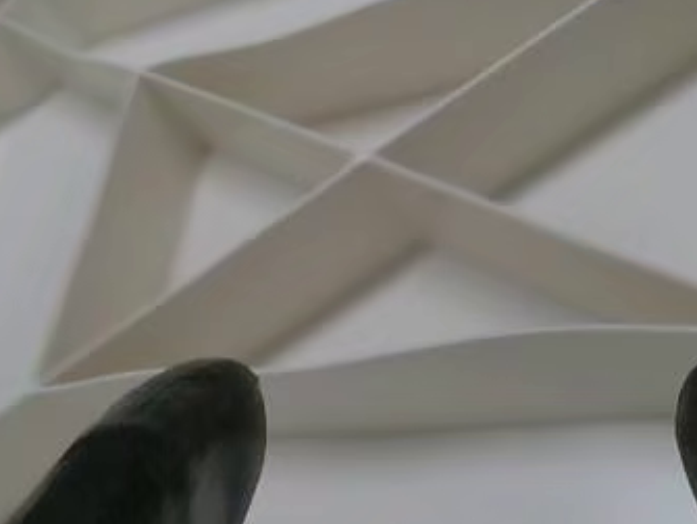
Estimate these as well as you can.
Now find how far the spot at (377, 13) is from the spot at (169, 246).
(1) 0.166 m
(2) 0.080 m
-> (2)
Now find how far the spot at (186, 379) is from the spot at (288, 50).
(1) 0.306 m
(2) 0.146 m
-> (2)
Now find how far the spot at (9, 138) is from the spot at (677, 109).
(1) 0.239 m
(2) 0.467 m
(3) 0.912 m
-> (1)
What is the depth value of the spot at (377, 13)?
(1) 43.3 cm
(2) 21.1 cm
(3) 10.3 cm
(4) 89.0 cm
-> (2)
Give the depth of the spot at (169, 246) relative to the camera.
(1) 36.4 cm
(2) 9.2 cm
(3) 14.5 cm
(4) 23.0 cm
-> (4)
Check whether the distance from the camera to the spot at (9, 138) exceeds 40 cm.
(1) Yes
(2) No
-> (2)
